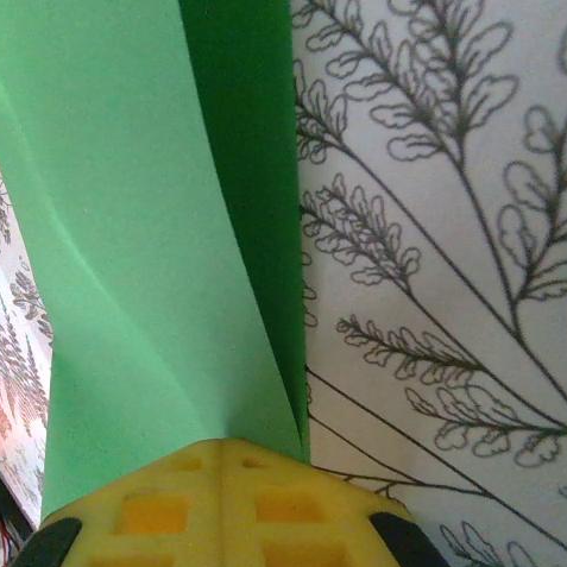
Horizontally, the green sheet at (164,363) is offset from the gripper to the left.
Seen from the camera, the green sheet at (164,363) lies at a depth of 0.10 m.
